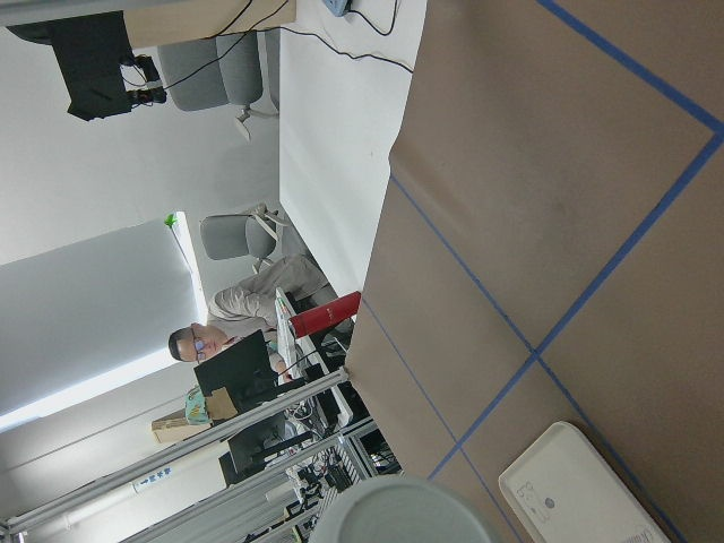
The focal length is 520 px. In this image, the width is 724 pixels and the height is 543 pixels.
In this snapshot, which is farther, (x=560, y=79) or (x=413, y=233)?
(x=413, y=233)

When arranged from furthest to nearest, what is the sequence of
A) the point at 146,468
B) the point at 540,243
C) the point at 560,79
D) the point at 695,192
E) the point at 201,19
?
the point at 146,468, the point at 201,19, the point at 540,243, the point at 560,79, the point at 695,192

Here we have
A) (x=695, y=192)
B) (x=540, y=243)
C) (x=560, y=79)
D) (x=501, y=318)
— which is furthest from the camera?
(x=501, y=318)

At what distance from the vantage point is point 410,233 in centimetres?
94.7

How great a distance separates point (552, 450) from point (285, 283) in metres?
2.016

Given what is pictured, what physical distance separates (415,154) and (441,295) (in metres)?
0.252

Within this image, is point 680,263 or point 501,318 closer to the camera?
point 680,263

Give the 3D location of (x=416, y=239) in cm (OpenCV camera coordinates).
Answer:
(9.5, -5.4, 92.9)

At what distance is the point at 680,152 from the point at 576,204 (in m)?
0.135

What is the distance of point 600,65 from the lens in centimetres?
50.6

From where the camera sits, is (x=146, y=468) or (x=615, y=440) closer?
(x=615, y=440)

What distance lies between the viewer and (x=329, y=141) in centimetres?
135.5

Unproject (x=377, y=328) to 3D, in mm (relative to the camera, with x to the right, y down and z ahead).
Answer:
(33, 140, 1239)

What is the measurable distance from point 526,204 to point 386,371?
28.42 inches

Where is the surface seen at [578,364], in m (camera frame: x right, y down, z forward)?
(0.279, 0.123, 0.678)

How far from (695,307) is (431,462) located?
0.845 m

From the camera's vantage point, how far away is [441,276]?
900mm

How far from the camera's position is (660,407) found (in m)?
0.585

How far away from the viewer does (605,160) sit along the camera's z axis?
0.537 m

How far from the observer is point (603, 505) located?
2.381 feet

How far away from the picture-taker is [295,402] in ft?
4.847

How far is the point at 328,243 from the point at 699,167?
1225 millimetres

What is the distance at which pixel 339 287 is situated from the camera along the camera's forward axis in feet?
5.471
